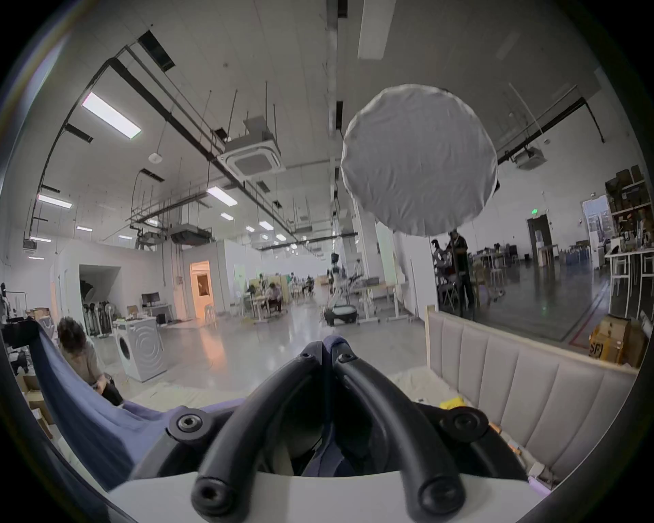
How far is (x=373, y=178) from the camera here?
0.972m

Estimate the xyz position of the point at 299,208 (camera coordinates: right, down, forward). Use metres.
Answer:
(-1.291, -2.501, 8.754)

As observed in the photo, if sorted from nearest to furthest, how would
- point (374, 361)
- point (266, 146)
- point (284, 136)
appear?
point (374, 361) < point (266, 146) < point (284, 136)

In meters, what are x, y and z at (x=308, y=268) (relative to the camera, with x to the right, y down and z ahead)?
(-0.748, 0.280, 7.665)

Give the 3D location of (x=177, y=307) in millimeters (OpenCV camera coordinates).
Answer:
(-5837, 1777, 5954)

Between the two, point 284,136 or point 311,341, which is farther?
point 284,136

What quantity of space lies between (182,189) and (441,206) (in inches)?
326.32

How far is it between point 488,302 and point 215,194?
22.432 ft

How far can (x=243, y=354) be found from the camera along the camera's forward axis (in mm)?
2872

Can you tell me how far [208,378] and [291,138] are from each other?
6102mm

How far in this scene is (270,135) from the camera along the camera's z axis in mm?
2763

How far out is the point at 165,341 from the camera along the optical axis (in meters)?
3.530

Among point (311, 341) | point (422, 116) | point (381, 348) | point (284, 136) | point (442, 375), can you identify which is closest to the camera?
point (422, 116)

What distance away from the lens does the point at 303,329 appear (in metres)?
4.134

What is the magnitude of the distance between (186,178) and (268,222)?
12.527ft

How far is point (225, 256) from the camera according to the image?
676.1 cm

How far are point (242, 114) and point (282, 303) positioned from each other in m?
5.993

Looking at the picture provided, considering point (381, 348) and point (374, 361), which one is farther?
point (381, 348)

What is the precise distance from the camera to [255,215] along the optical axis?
799.5cm

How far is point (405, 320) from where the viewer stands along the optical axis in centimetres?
344.2

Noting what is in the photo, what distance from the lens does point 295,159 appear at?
6.058 metres

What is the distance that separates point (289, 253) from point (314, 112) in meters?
5.282

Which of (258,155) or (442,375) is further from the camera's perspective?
(258,155)
